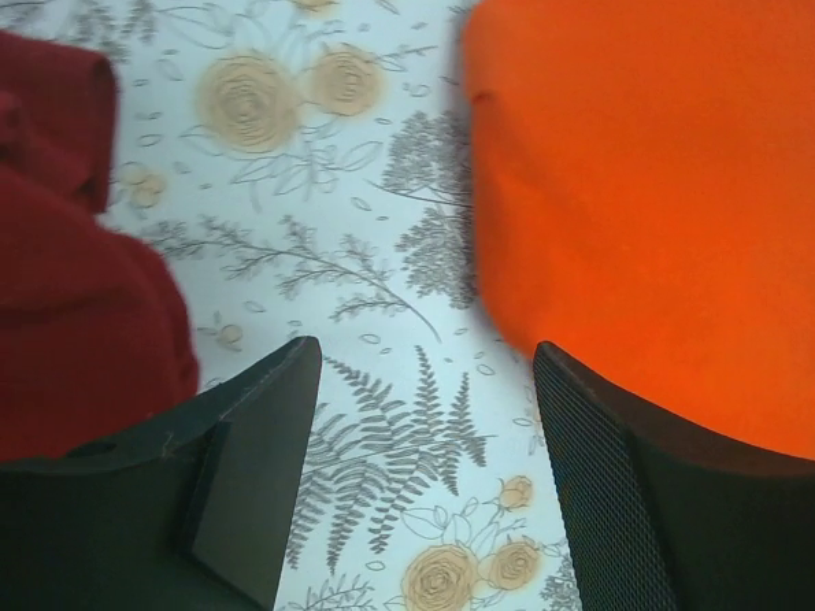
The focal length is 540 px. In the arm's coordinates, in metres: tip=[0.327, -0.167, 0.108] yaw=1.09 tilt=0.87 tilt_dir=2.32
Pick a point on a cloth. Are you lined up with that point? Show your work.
Cloth: at (674, 132)
Spot straight below the gripper: (347, 314)
Error right in the picture: about 0.147 m
Error up in the picture: about 0.084 m
Picture right, in the arm's axes = (cos(yaw), sin(yaw)) = (cos(1.09), sin(1.09)) = (0.462, 0.887)
Picture up, in the arm's axes = (-sin(yaw), cos(yaw)) = (-0.887, 0.462)
Move = error right * picture right + error up * picture up = 0.147 * (0.462, 0.887) + 0.084 * (-0.887, 0.462) = (-0.007, 0.169) m
New position = tip + move = (0.327, -0.167) + (-0.007, 0.169) = (0.320, 0.002) m
Length of the move = sqrt((-0.007)^2 + 0.169^2) = 0.169 m
Lined up (within 0.02 m)? 0.169 >= 0.02, so no
